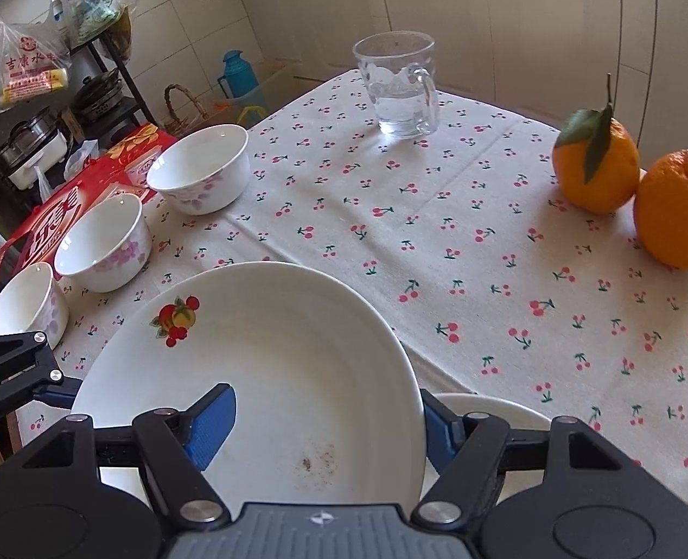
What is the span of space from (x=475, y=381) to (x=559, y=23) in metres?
0.972

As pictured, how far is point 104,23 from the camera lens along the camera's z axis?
0.874 metres

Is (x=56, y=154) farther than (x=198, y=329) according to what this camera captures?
Yes

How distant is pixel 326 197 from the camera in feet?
1.173

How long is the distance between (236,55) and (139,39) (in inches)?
17.04

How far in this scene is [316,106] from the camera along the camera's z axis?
480 millimetres

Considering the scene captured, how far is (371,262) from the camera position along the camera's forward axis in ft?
0.984

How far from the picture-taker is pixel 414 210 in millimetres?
325

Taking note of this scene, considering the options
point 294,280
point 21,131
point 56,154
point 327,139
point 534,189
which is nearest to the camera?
point 294,280

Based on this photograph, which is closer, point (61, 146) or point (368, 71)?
point (368, 71)

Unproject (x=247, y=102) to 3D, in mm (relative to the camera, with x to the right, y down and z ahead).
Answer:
(-387, -733, 1523)

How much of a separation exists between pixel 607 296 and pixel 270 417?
23.4 cm

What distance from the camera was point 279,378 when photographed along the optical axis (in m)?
0.157

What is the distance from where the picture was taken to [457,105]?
420mm

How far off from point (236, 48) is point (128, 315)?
1753mm

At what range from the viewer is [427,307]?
0.265 meters

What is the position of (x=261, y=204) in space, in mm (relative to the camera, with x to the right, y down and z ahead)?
(-78, -72, 374)

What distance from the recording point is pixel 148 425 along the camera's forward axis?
0.080 metres

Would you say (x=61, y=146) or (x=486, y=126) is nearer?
(x=486, y=126)

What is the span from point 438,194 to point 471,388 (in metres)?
0.174

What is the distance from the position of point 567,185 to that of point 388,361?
0.779 ft

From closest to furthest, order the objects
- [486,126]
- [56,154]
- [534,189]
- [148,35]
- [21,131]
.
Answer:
[534,189] < [486,126] < [21,131] < [56,154] < [148,35]

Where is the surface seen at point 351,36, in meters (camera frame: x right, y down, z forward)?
(0.040, -0.890, 1.289)
